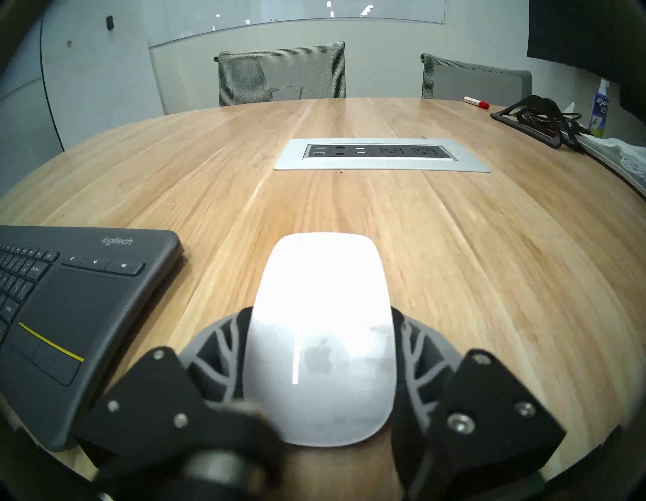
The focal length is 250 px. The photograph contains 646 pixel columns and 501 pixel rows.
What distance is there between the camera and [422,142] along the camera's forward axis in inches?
13.48

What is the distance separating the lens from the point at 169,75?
7.189 feet

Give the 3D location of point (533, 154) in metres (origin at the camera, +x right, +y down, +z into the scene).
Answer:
(0.321, -0.136, 0.315)

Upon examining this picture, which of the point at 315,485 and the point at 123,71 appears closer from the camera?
the point at 315,485

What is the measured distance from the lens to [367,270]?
0.12 metres

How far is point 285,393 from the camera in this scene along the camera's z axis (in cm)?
8.5

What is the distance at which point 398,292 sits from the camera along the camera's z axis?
13.1cm

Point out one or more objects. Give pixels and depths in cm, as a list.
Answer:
- white mouse [324, 334]: 9.7 cm

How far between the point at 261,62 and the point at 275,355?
982mm

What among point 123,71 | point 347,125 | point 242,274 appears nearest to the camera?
point 242,274

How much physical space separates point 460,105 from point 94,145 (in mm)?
1014

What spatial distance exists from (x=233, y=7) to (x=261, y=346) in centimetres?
286.5

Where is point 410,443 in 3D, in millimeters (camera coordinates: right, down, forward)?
(24, 52, 56)

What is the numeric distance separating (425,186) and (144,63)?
286.3 cm

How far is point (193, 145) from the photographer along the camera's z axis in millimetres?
387

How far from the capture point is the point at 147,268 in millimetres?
126

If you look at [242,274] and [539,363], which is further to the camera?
[242,274]

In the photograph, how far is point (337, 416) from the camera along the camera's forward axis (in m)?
0.08
